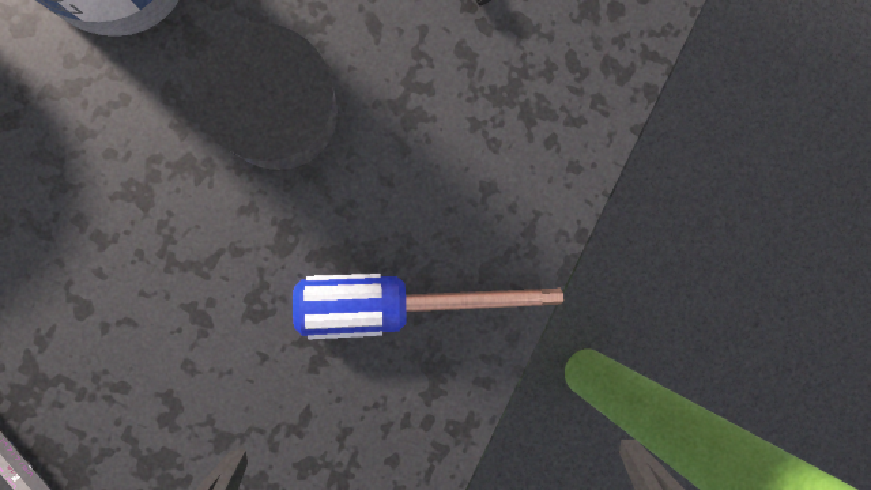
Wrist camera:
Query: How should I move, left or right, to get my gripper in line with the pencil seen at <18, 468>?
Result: Left.
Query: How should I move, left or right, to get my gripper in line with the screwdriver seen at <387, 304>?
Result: Left.
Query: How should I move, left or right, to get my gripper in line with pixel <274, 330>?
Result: Left.
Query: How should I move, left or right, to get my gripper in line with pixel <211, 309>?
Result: Left.
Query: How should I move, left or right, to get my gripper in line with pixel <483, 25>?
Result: Right.
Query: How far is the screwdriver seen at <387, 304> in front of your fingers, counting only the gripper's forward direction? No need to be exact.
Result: 7 centimetres.
